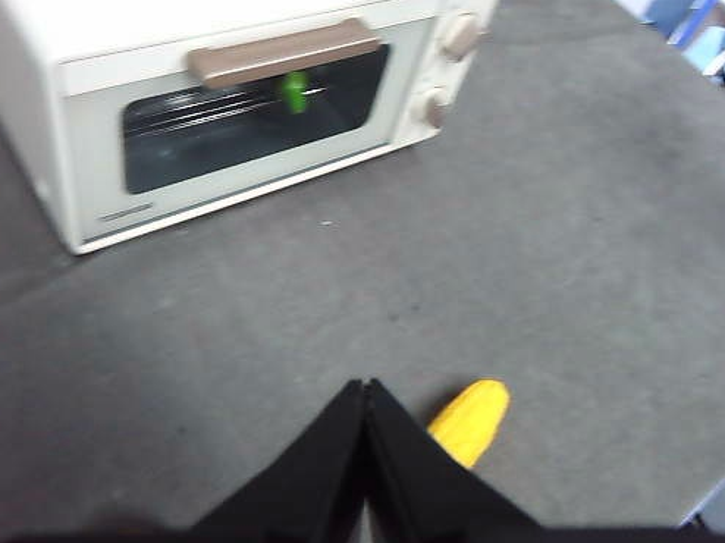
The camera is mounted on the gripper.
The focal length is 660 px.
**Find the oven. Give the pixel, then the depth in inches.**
(219, 63), 16 inches

